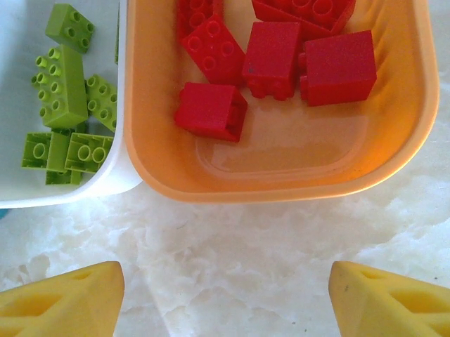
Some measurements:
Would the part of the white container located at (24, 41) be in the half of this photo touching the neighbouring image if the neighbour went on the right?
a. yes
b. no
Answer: b
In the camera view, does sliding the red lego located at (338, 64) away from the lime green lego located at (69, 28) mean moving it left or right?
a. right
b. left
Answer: a
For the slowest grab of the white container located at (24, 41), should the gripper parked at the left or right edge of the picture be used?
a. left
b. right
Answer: b
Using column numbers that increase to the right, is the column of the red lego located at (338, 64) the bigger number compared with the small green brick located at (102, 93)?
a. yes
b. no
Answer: a
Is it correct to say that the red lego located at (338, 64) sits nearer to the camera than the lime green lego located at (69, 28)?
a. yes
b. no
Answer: a
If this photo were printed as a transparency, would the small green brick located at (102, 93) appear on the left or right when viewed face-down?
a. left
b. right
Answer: b
